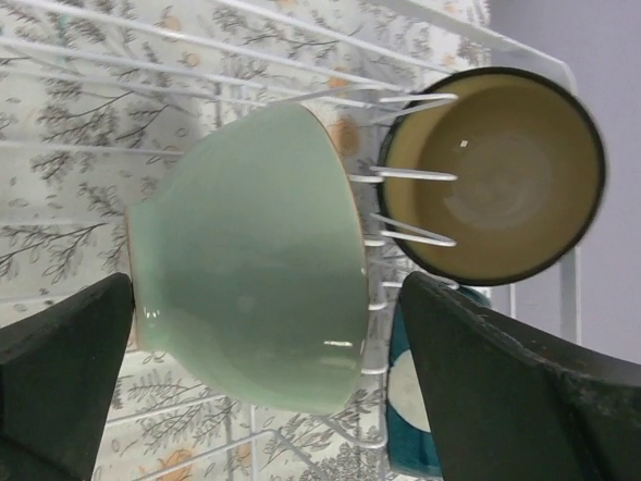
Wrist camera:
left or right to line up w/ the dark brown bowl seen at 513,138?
right

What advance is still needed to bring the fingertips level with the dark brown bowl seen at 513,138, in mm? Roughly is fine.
139 millimeters

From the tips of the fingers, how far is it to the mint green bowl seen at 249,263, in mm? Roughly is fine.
24 millimeters

